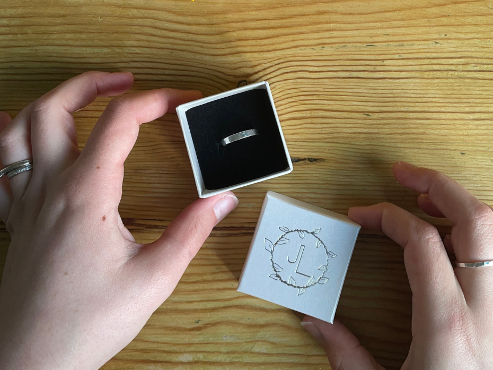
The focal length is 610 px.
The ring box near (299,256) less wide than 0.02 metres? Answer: No
